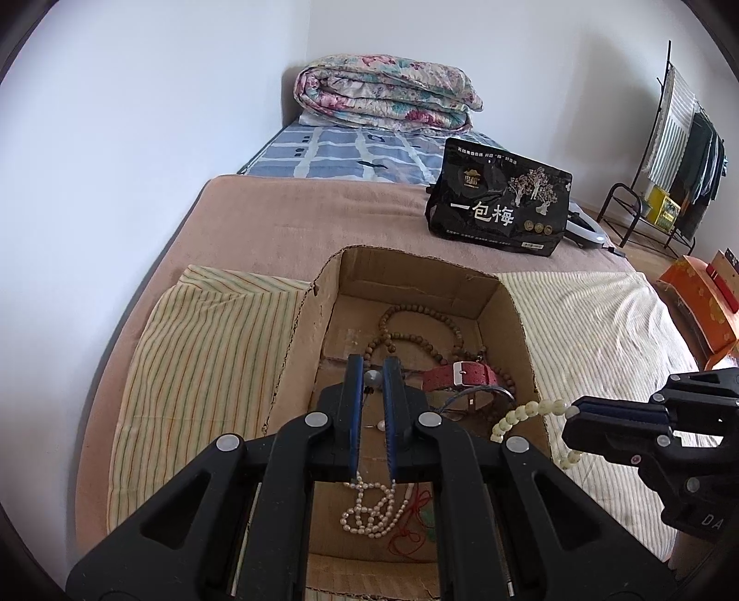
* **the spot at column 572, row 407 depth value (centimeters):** 9.8
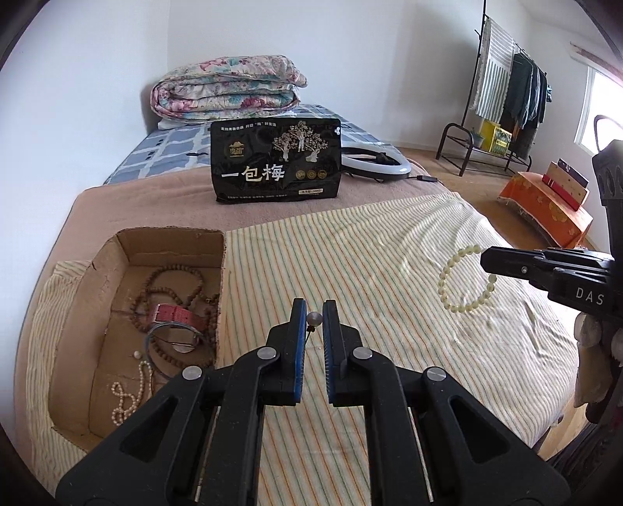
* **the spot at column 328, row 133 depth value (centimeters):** 40.2
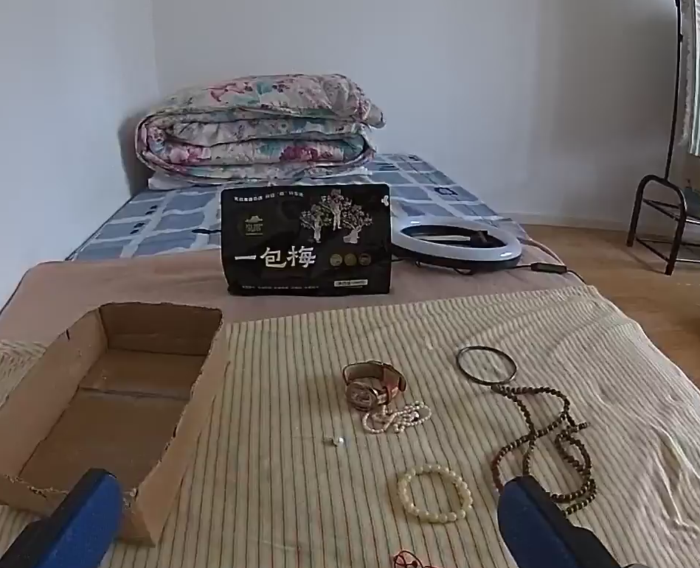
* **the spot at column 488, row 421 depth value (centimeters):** 41.1
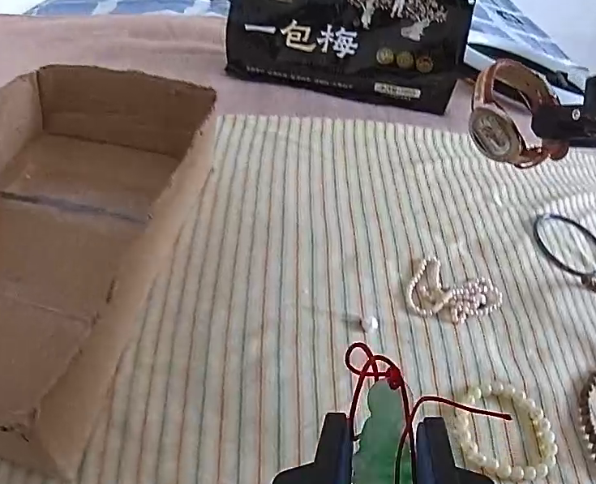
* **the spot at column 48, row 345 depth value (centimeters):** 23.7
